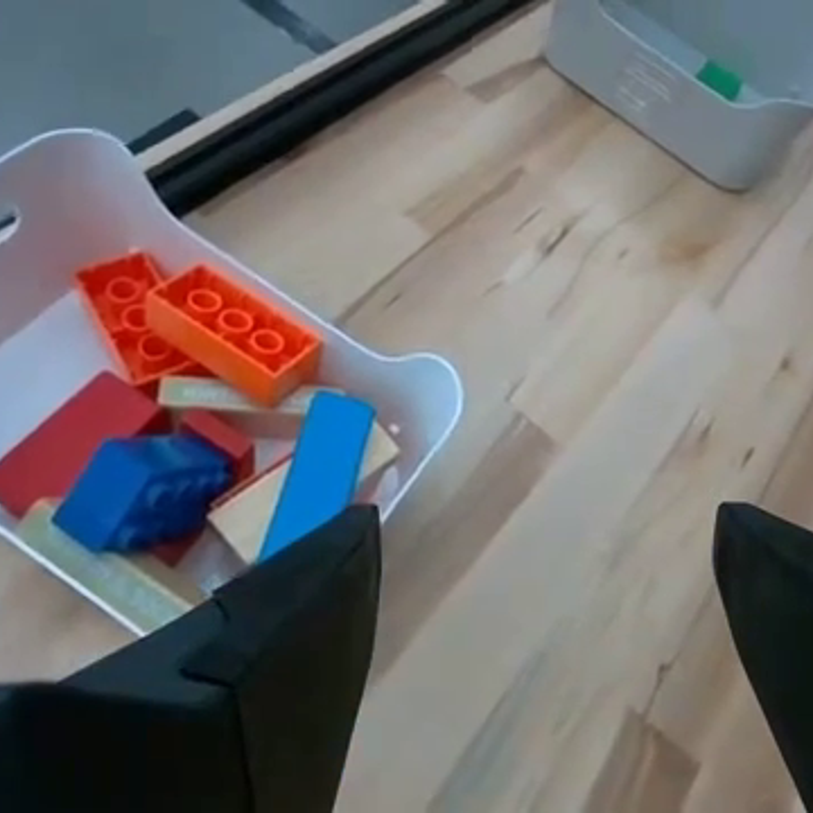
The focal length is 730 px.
breadth of the orange bar located at (217, 324):
3.7 centimeters.
the orange bar located at (217, 324) length estimate:
7.1 centimeters.
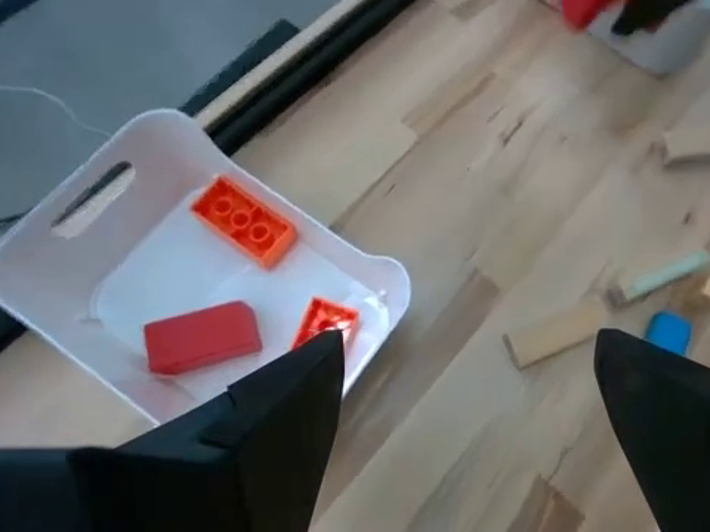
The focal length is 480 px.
breadth of the red block located at (198, 339):
3.3 centimeters.
the red block located at (198, 339) length estimate:
6.6 centimeters.
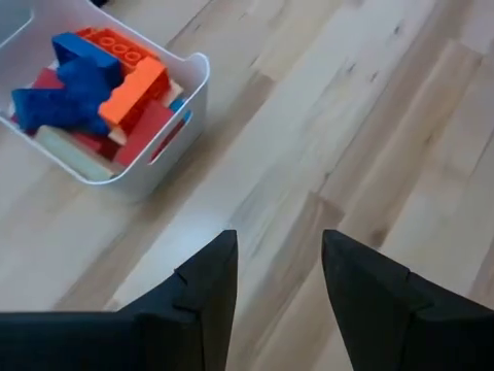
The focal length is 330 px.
breadth of the orange block located at (145, 87):
2.5 centimeters.
the orange block located at (145, 87) length estimate:
6.6 centimeters.
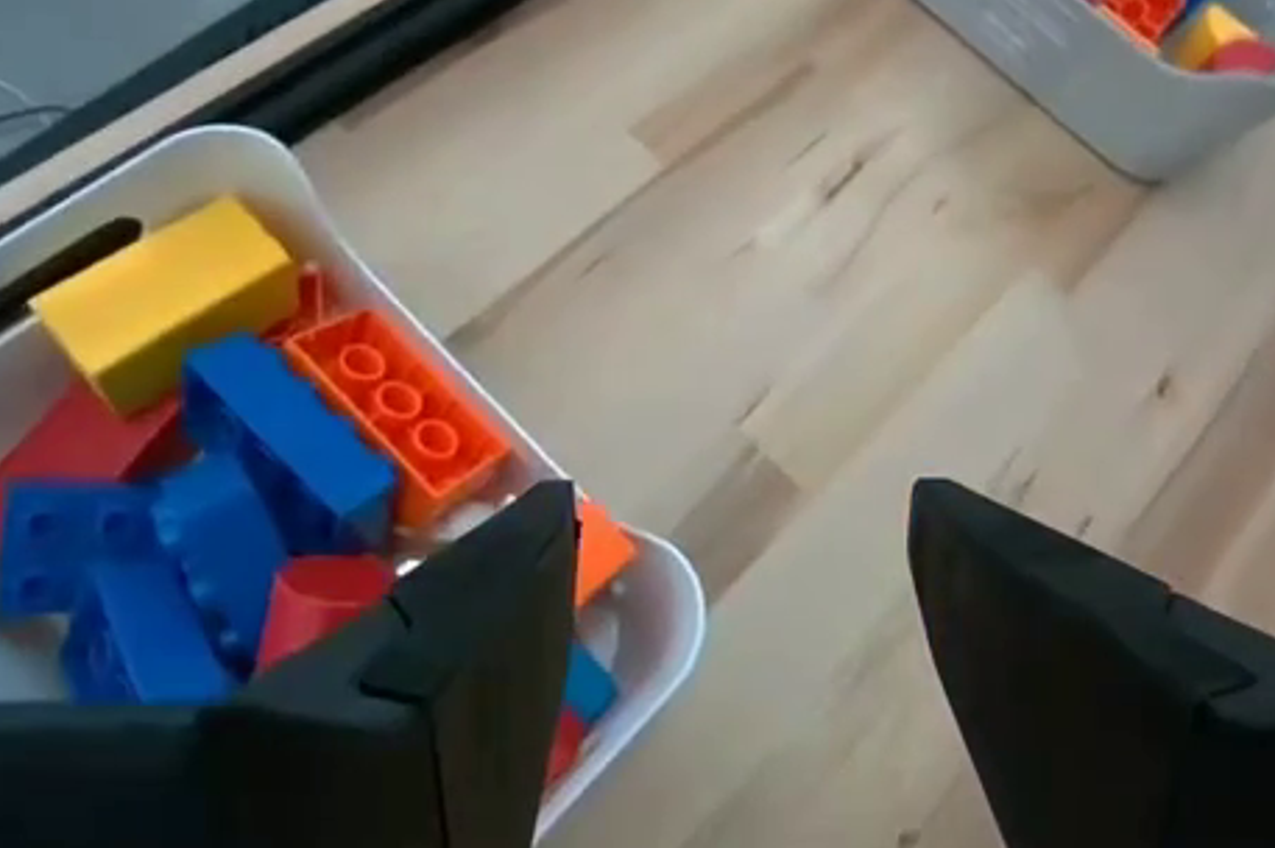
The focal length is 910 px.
breadth of the yellow block located at (199, 285):
3.3 centimeters.
the yellow block located at (199, 285) length estimate:
6.0 centimeters.
